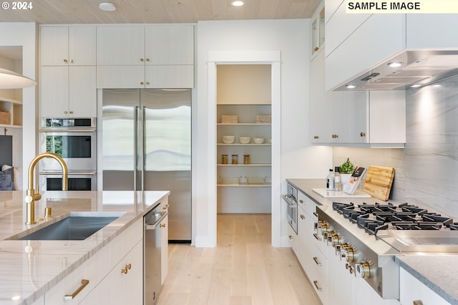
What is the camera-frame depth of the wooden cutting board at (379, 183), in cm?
263.8
